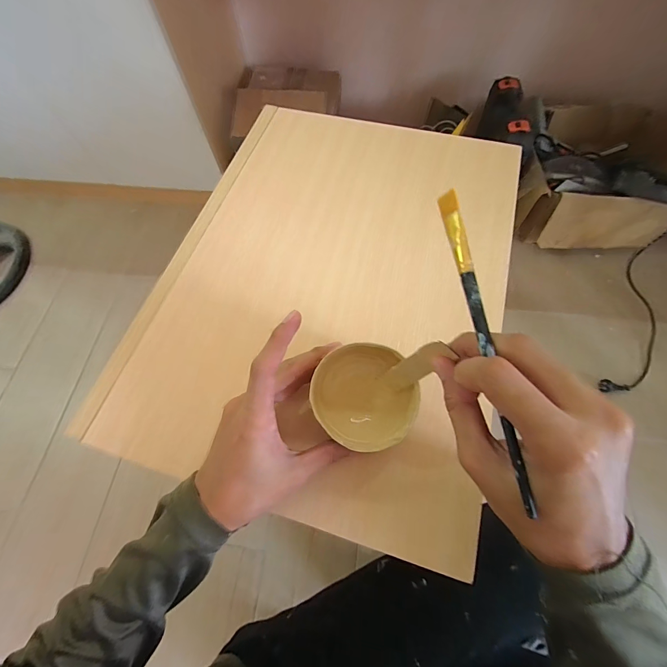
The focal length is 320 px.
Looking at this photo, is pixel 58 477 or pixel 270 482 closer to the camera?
pixel 270 482

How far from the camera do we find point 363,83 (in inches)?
44.84

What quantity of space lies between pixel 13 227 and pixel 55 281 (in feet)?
0.87

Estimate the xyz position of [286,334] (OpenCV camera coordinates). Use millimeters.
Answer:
(-32, 1, 220)

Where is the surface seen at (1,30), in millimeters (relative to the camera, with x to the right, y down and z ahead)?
(-964, -880, 935)

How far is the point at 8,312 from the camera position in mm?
1010

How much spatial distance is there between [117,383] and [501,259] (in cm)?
42.2

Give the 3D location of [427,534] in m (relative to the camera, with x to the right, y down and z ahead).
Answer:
(0.076, 0.163, 0.261)

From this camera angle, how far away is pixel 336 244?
0.38 meters

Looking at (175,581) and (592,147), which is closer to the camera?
(175,581)

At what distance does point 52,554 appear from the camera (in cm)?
71.0

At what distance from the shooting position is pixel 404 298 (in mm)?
345

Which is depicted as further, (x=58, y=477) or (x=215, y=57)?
(x=215, y=57)

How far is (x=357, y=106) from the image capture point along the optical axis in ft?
3.91

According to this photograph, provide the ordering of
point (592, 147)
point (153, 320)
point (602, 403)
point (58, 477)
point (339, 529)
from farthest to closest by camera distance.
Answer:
point (592, 147), point (58, 477), point (153, 320), point (339, 529), point (602, 403)

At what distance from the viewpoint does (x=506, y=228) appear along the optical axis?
1.225 feet

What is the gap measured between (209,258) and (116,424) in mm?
196

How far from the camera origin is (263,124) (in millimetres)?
465

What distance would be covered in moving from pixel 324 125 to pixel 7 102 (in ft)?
4.26

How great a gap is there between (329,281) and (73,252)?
46.30 inches

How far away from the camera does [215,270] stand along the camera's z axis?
14.48 inches

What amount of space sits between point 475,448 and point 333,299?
0.21 m

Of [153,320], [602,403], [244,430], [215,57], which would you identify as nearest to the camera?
[602,403]
